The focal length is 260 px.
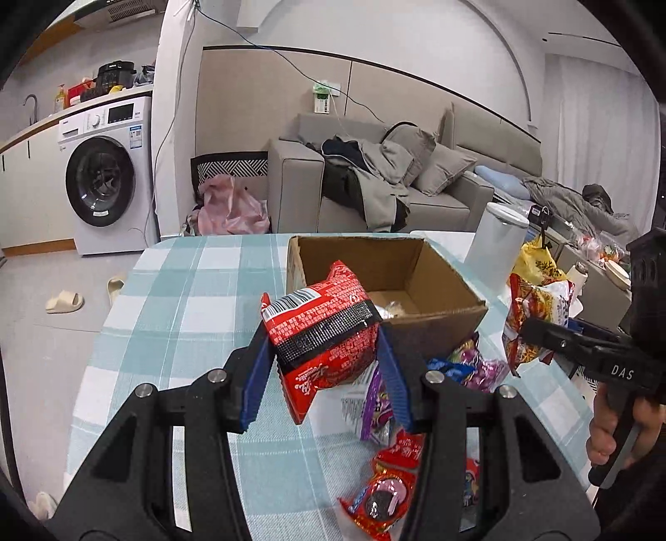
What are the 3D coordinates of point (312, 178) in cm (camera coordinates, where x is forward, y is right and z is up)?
(137.4, -7.1, 47.7)

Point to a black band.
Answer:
(325, 333)

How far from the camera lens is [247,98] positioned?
1.643 meters

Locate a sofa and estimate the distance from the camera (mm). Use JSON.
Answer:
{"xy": [431, 208], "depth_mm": 1721}

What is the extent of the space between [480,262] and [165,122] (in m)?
1.625

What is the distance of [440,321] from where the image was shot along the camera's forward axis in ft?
1.032

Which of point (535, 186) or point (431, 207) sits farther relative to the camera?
point (535, 186)

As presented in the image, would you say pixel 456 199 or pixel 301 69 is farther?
pixel 456 199

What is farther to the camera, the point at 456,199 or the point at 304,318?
the point at 456,199

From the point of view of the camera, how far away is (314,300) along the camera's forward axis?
0.127 meters

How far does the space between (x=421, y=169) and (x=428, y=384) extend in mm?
2133

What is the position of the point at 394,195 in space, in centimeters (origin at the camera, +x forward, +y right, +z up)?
(155.9, 44.1, 43.9)

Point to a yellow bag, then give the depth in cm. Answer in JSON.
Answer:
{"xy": [537, 262], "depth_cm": 82.9}

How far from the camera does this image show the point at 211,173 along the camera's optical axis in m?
1.918

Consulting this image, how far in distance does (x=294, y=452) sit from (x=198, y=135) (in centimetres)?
213.8

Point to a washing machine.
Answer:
[104,183]

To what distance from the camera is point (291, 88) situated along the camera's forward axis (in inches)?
67.06

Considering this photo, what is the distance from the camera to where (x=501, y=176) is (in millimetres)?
2204

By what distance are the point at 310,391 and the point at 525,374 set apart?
511 millimetres

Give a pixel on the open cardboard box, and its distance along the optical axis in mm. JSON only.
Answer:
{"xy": [416, 266], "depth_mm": 496}

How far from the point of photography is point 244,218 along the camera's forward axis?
6.195 feet

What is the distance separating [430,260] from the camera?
45.5cm

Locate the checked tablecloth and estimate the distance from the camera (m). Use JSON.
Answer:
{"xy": [187, 308], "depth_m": 0.444}
